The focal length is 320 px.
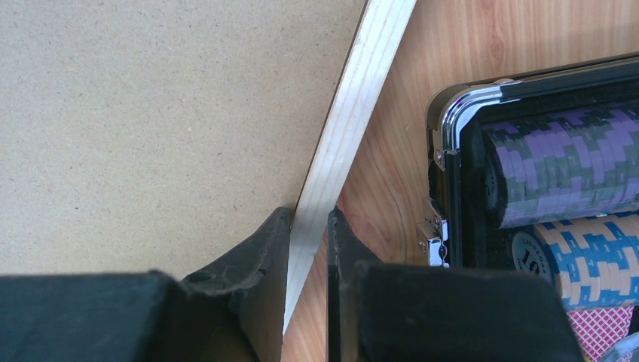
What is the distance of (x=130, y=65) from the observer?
136mm

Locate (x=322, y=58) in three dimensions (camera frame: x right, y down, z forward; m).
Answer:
(0.002, -0.050, 0.135)

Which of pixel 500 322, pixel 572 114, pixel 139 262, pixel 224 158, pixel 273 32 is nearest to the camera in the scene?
pixel 500 322

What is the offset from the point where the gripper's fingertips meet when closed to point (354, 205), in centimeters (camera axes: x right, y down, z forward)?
(2.5, -0.5, 1.1)

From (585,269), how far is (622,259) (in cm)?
1.3

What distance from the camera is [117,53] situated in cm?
13.3

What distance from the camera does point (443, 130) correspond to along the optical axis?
0.363 feet

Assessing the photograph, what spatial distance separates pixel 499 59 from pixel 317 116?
0.261 ft

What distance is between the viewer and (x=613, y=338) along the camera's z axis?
6.07 inches

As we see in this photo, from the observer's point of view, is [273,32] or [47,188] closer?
[273,32]

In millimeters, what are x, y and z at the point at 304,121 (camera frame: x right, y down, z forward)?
(-5, -26, 145)

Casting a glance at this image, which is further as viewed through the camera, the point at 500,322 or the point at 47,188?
the point at 47,188

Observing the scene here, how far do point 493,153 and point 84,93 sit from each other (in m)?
0.166

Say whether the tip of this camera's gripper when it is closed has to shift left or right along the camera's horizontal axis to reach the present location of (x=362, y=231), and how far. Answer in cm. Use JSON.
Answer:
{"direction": "right", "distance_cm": 3.0}

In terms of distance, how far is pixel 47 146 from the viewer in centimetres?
15.0

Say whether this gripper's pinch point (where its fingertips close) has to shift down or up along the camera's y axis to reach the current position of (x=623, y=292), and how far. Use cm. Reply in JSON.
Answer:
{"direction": "down", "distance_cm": 2.3}

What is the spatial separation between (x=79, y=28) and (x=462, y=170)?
159 millimetres

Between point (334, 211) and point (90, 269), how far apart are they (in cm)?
14.0

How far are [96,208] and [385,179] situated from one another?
146mm

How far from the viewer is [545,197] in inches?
4.14

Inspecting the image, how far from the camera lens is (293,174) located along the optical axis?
155mm

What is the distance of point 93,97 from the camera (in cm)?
14.0

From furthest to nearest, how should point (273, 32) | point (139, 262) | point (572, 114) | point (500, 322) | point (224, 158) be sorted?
point (139, 262)
point (224, 158)
point (273, 32)
point (572, 114)
point (500, 322)

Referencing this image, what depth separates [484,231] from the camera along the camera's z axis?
0.385 ft

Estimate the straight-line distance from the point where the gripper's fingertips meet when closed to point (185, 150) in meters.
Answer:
0.063

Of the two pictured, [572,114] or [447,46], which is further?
[447,46]

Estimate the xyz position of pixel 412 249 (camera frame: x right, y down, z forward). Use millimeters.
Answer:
(50, 37, 169)
